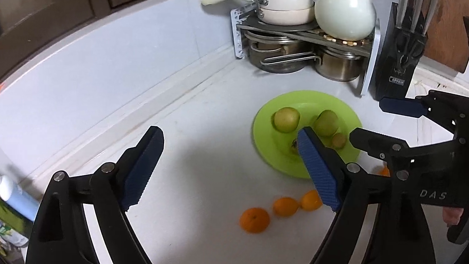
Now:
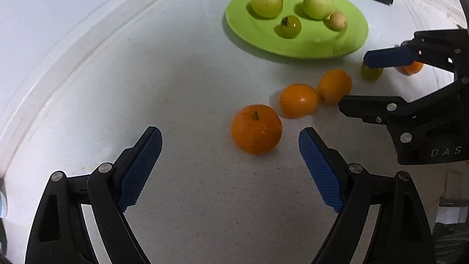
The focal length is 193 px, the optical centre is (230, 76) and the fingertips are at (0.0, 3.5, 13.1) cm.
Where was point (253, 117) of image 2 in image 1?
[253, 217]
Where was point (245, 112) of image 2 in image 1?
[249, 213]
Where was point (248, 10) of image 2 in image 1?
[272, 120]
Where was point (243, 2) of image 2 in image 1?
[269, 112]
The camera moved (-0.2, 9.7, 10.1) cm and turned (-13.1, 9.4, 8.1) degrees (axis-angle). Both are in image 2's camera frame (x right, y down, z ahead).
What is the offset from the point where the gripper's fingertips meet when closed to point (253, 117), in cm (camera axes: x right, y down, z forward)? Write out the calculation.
Same point in image 1: (253, 217)
Lens distortion: too large to triangulate
Depth ~ 13.8 cm
Right of the camera = (x - centre x) * depth / focal length = (253 - 230) * 13.8 / 193 = 1.6 cm
Down from the camera = (y - centre y) * depth / focal length = (117 - 76) * 13.8 / 193 = 2.9 cm
From the fingertips = (right, down, depth) - fingertips = (1.6, 2.9, 13.8) - (0.0, 3.5, 13.1) = (1.6, -0.6, 0.7) cm
Is that point where the fingertips would close? maybe
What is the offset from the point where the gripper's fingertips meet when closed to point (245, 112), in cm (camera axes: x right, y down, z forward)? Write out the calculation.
Same point in image 1: (249, 213)
Lens distortion: too large to triangulate
Depth ~ 14.4 cm
Right of the camera = (x - centre x) * depth / focal length = (245 - 230) * 14.4 / 193 = 1.1 cm
Down from the camera = (y - centre y) * depth / focal length = (112 - 76) * 14.4 / 193 = 2.7 cm
From the fingertips = (right, down, depth) - fingertips = (1.1, 2.7, 14.4) - (0.0, 3.5, 13.1) = (1.1, -0.8, 1.3) cm
Is that point where the fingertips would close? maybe
